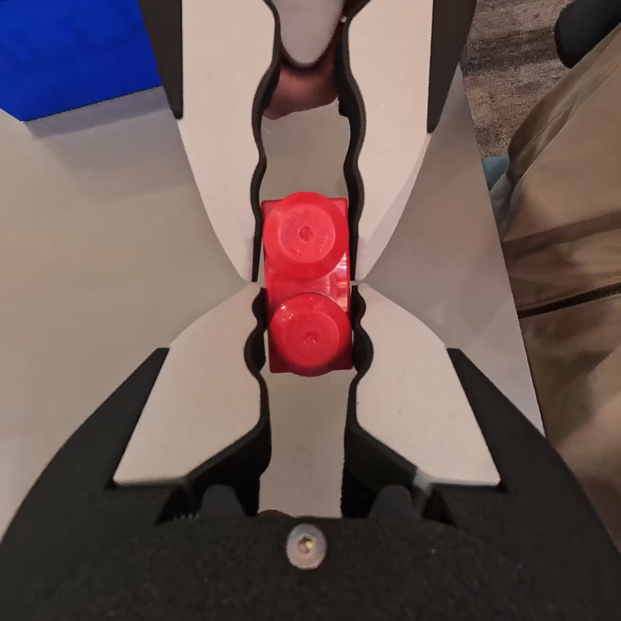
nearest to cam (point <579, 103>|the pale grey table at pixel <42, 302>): Point <579, 103>.
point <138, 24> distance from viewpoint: 10.8 inches.
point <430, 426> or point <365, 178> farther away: Point <365, 178>.
